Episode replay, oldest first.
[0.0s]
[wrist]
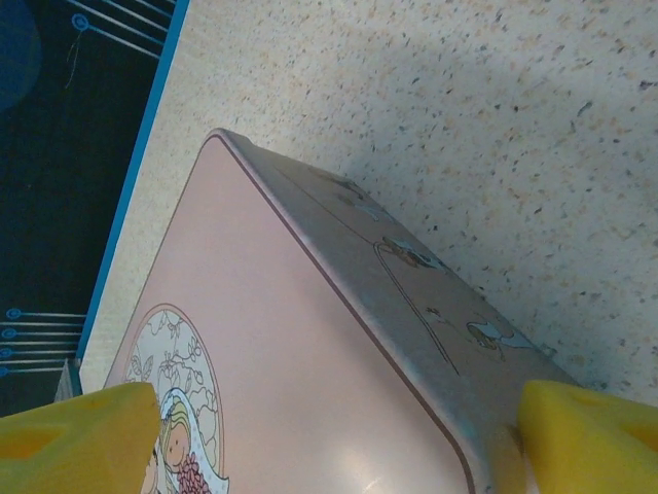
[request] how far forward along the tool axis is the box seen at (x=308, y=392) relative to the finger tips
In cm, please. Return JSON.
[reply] {"result_cm": 1.6}
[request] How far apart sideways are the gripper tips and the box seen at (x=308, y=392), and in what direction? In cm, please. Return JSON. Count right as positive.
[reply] {"right_cm": -0.8}
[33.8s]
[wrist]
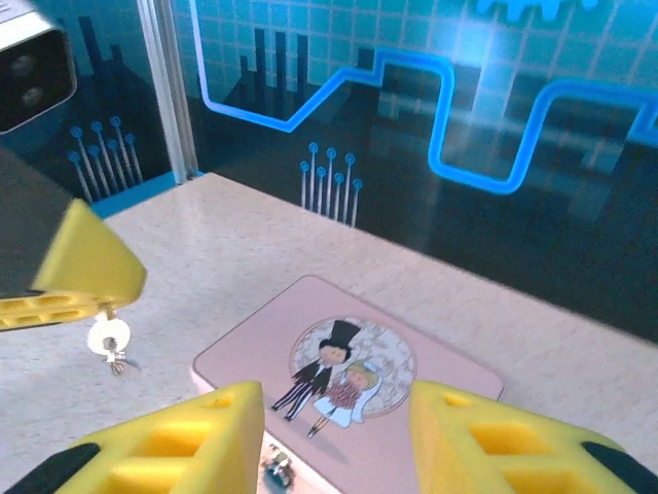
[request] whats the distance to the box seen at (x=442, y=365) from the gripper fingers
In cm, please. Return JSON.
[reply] {"result_cm": 31.0}
